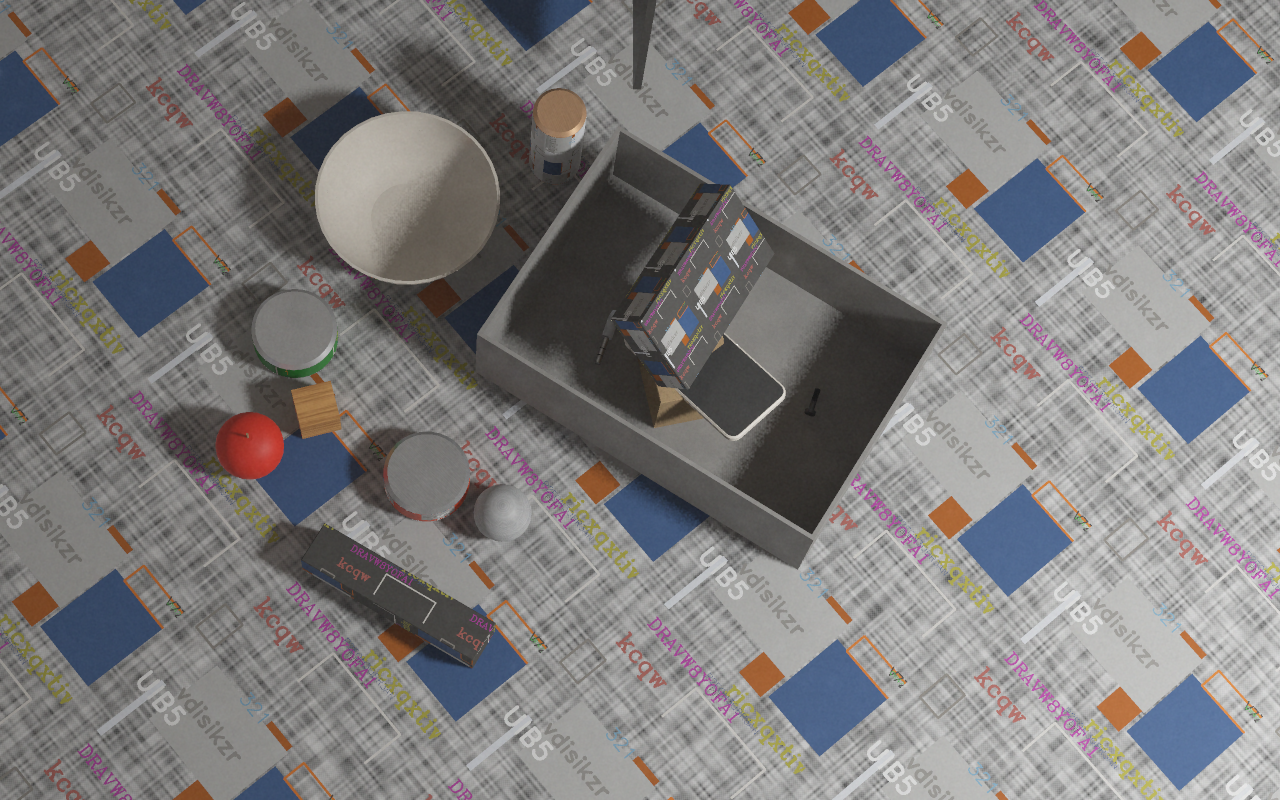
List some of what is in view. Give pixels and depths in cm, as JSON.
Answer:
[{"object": "ball", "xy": [502, 512], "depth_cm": 268.4}, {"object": "bowl", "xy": [407, 197], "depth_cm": 282.8}]

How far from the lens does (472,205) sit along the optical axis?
281.3cm

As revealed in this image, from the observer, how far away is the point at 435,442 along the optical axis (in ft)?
8.929

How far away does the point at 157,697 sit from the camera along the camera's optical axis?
2664mm

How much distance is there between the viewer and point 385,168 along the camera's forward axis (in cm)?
282.7

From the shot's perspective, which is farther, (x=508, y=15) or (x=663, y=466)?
(x=508, y=15)

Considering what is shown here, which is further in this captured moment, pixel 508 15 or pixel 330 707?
pixel 508 15

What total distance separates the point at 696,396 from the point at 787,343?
0.162 meters

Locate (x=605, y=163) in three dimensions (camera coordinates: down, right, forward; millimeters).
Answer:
(-237, -35, 2771)

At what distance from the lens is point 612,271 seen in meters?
2.821

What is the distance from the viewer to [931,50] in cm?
292.1

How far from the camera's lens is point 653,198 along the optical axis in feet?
9.337

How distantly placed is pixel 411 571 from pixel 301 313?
280mm

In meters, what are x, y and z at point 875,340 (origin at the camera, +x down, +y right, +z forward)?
(-0.061, 0.240, 2.819)

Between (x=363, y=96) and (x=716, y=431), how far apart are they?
20.01 inches

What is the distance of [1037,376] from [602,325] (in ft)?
1.469

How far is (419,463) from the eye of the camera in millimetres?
2714

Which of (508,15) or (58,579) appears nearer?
(58,579)
